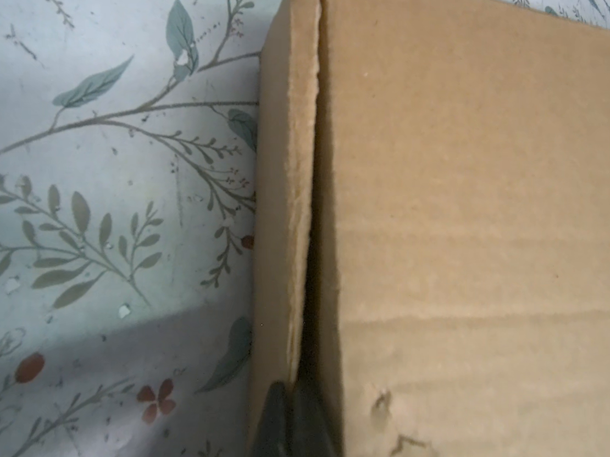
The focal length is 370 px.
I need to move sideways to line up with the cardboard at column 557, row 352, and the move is 7.9 cm right.
